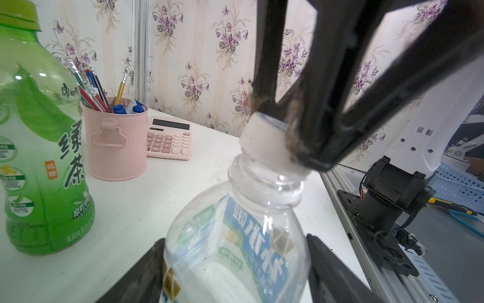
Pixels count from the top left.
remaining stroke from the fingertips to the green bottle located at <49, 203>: 61 millimetres
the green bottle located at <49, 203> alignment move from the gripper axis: 182 millimetres left; 28 millimetres down
